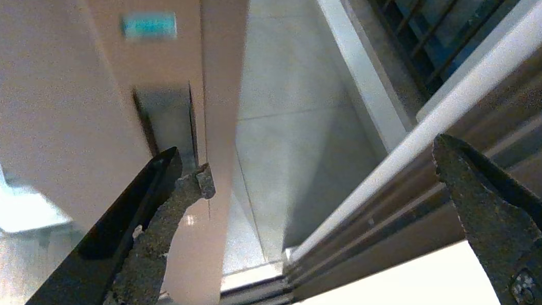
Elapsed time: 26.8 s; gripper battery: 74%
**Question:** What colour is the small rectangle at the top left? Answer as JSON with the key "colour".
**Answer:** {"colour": "teal"}

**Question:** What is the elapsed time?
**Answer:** The elapsed time is 26.8 s.

**Question:** What depth does the camera see the floor track at column 253, row 298 at (centimetres)?
**Answer:** 108 cm

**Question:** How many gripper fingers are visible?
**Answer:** There are two gripper fingers visible.

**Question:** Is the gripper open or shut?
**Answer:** Open

